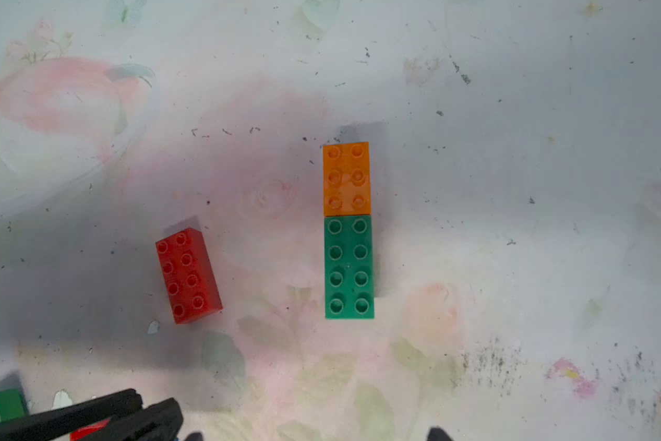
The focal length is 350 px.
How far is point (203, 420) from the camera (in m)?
0.28
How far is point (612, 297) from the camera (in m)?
0.24
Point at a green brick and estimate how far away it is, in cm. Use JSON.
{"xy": [349, 273], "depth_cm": 23.3}
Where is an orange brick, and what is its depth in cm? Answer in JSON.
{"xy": [345, 157], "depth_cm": 24.7}
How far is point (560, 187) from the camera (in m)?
0.26
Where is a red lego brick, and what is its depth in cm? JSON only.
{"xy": [185, 264], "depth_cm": 27.5}
